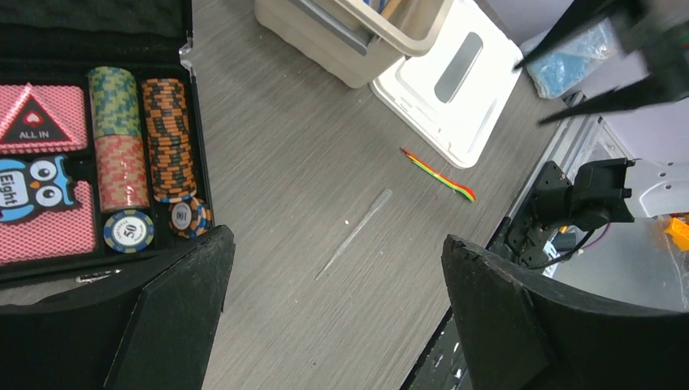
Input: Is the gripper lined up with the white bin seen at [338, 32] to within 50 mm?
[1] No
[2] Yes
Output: 2
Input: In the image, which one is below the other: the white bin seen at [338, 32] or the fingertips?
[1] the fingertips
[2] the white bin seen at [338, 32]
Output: 1
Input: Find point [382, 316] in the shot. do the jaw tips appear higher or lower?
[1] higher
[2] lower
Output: 1
